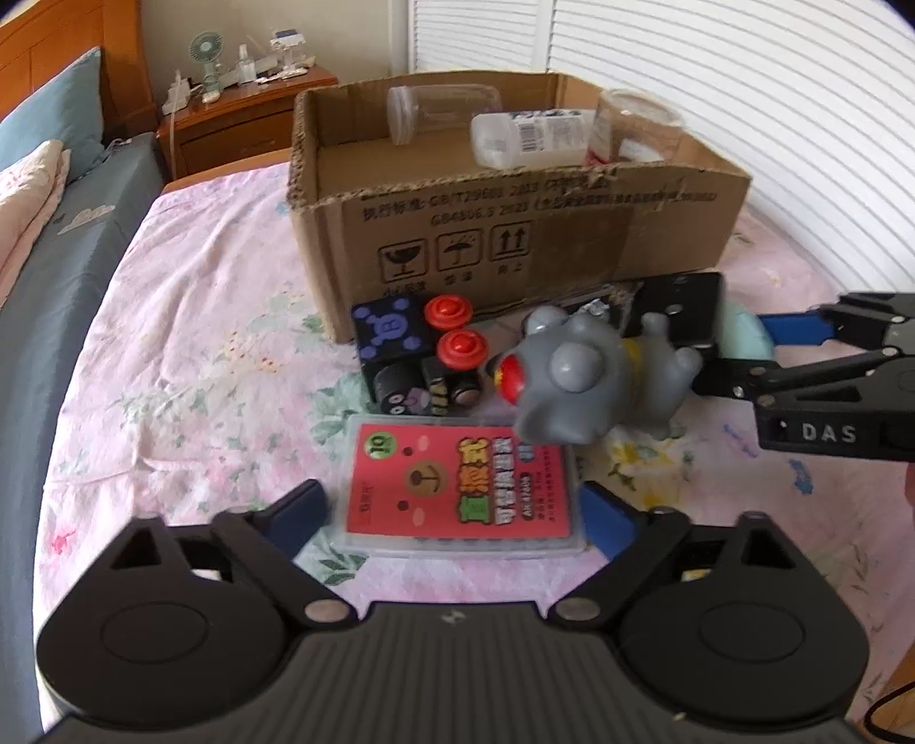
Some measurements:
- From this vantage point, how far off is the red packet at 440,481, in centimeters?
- 15.2 cm
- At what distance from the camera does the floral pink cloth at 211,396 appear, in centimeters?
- 17.8 cm
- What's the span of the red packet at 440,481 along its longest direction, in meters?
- 0.080 m
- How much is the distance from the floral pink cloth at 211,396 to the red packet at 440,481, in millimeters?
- 116 mm
